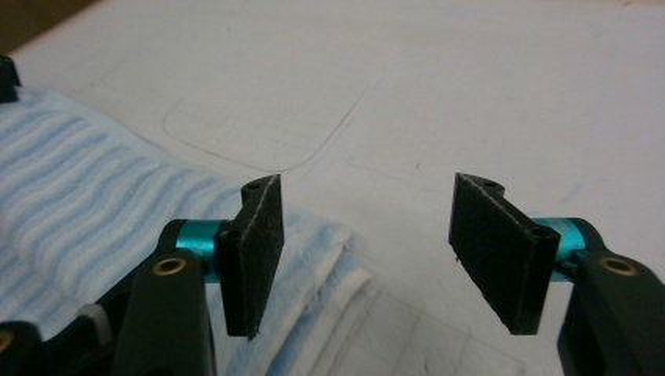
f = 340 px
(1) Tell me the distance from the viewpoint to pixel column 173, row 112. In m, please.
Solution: 0.26 m or so.
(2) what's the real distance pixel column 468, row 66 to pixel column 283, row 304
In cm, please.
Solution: Close to 19 cm.
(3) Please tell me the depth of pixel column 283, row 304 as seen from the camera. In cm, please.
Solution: Roughly 15 cm from the viewpoint.
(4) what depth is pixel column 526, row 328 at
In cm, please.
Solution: Depth: 7 cm.
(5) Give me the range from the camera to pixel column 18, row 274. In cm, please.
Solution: 19 cm from the camera.
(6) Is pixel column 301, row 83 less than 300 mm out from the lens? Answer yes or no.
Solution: yes
